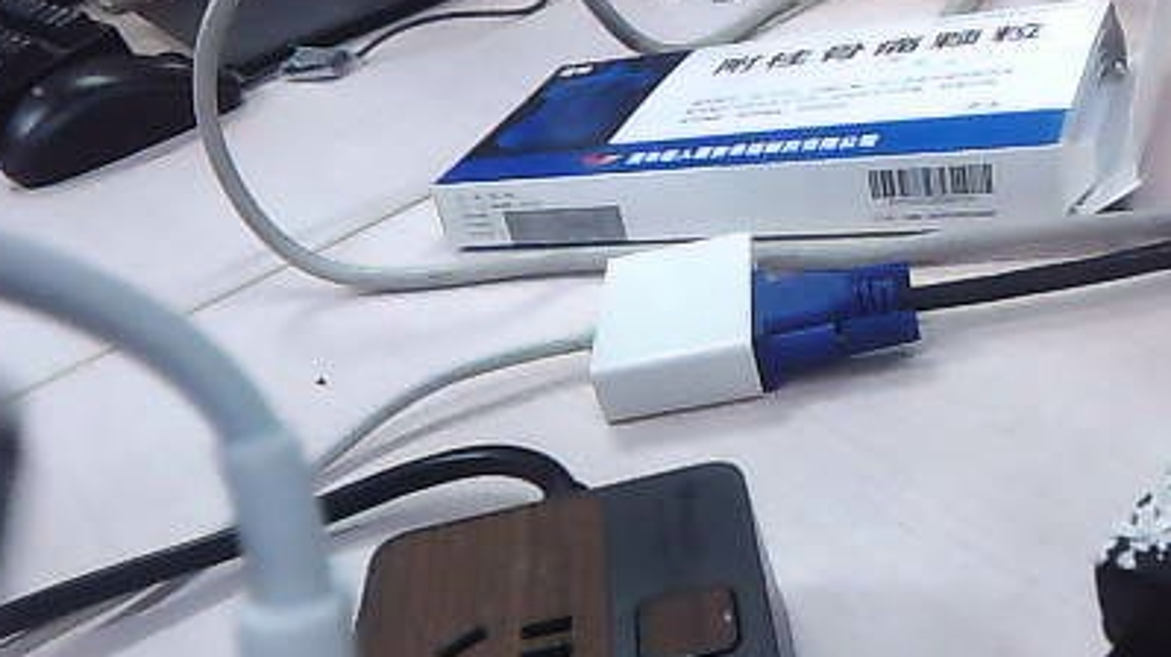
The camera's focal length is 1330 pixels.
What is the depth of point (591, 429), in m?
0.322
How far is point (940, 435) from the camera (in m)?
0.283
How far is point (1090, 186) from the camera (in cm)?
33.5
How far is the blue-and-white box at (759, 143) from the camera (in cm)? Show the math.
Actual size ≈ 20.3 cm
Opposite edges: (439, 180), (1133, 100)
Size in pixels = √((1133 − 439)² + (180 − 100)²) = 699 px
Distance from the camera = focal length × actual size ÷ size in pixels = 1330 × 20.3 ÷ 699 = 38.6 cm
